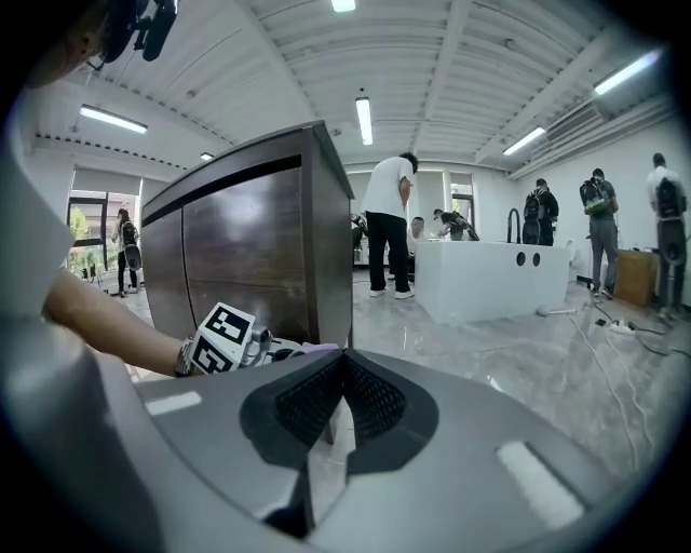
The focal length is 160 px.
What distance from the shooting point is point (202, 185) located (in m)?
0.284

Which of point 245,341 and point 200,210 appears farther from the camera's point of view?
point 200,210

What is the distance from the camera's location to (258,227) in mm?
272

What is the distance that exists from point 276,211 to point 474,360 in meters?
0.988

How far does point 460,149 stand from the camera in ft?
9.651

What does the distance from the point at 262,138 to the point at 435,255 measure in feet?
3.872

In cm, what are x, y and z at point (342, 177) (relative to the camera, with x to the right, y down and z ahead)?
(-0.4, -27.7, 46.1)

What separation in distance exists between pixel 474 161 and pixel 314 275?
5.306 meters

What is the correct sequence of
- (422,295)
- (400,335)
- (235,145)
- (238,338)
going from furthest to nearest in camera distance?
(235,145) → (422,295) → (400,335) → (238,338)

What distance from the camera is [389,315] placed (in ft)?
4.072

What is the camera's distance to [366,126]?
7.243ft

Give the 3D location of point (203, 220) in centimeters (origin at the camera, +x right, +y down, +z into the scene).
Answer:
(-32.3, -11.0, 30.0)

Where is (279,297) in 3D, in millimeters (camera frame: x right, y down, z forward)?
(-118, 53, 283)

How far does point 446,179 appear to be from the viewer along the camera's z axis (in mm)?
3623

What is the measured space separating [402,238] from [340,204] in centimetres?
116.9

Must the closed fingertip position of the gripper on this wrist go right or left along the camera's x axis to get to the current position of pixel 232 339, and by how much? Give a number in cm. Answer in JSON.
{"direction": "left", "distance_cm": 13.1}

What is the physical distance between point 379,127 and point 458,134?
170.8cm

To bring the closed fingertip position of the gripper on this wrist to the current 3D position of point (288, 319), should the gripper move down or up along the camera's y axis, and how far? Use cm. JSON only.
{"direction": "down", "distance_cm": 4.0}

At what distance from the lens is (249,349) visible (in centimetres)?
19.1

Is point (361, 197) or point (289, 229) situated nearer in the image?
point (289, 229)

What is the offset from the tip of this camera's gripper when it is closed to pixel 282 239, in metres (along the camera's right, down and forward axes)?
(-0.098, -0.103, 0.159)

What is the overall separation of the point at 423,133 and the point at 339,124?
1.646 metres

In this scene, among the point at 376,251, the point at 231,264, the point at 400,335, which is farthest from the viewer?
the point at 376,251

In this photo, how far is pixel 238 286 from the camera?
0.300m

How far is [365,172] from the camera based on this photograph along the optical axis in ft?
12.921

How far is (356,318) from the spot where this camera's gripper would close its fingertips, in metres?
1.164

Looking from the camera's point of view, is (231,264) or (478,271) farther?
(478,271)
